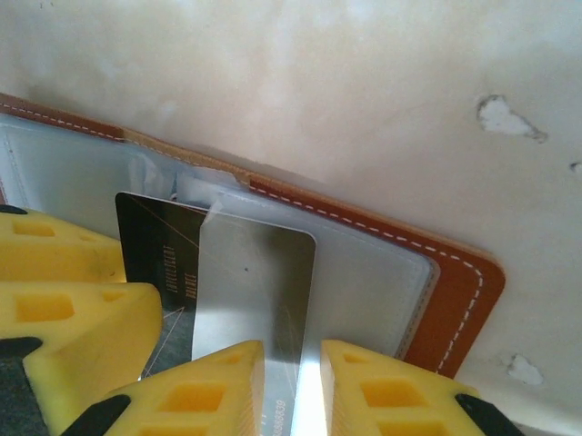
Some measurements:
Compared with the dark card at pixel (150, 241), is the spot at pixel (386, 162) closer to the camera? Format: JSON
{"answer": true}
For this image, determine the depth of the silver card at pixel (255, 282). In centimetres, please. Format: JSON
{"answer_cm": 9.3}
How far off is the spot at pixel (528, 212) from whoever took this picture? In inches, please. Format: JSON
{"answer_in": 2.6}
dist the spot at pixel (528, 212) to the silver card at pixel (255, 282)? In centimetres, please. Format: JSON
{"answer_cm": 6.2}
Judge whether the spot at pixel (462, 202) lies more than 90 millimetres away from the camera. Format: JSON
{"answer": false}
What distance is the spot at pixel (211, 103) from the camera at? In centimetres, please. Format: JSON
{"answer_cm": 8.6}
